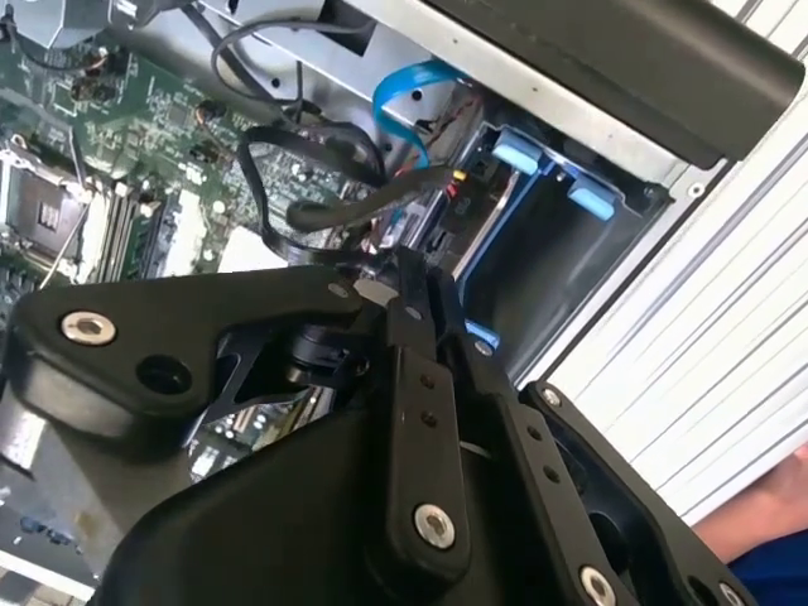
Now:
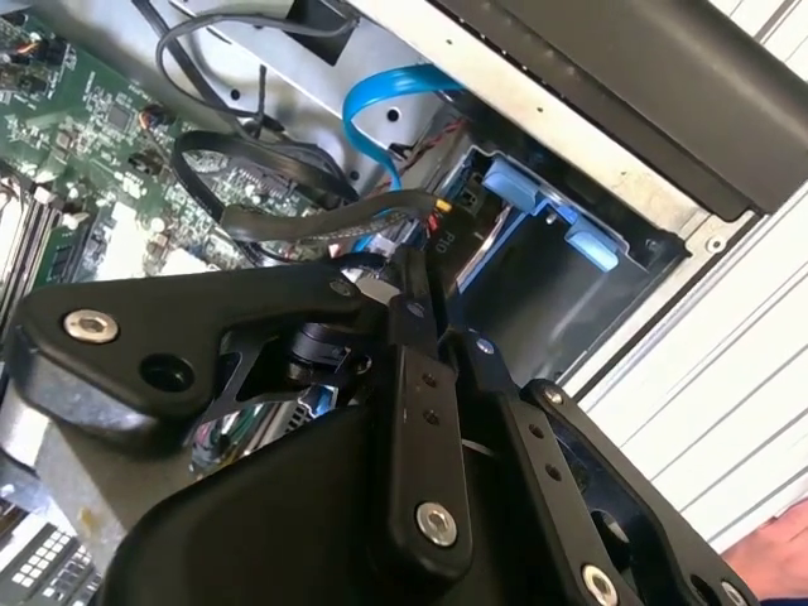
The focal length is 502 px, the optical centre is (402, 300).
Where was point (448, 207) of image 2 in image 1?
[464, 177]
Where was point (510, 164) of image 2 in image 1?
[516, 135]
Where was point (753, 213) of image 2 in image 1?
[726, 161]
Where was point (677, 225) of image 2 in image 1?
[660, 176]
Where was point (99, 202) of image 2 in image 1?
[167, 191]
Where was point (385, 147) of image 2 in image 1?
[412, 123]
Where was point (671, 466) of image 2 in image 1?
[703, 398]
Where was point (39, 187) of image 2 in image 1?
[119, 182]
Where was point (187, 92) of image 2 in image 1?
[235, 87]
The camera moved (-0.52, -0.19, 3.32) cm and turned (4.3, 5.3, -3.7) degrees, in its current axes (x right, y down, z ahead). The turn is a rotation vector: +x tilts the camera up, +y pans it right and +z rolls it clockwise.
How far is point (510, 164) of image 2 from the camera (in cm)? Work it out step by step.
Match in image 1: (516, 135)
Lens distortion: small
With the camera's turn undone = (516, 135) rotated by (-4.3, -5.3, 3.7) degrees = (475, 184)
Shift in x = 475 - 510 = -35 px
Pixels from centre = 475 - 402 = 73 px
Depth = (focal length * move right - pixels from centre * move ahead) / shift = (502 * (-0.52) - 73 * 3.32) / (-35) = (-261.04 - 242.36) / (-35) = -503.4 / (-35) = 14.4 cm
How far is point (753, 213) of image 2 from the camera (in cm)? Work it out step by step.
Match in image 1: (726, 161)
Lens distortion: small
With the camera's turn undone = (726, 161) rotated by (-4.3, -5.3, 3.7) degrees = (666, 225)
Shift in x = 666 - 753 = -87 px
Pixels from centre = 666 - 402 = 264 px
Depth = (focal length * move right - pixels from centre * move ahead) / shift = (502 * (-0.52) - 264 * 3.32) / (-87) = (-261.04 - 876.48) / (-87) = -1137.52 / (-87) = 13.1 cm
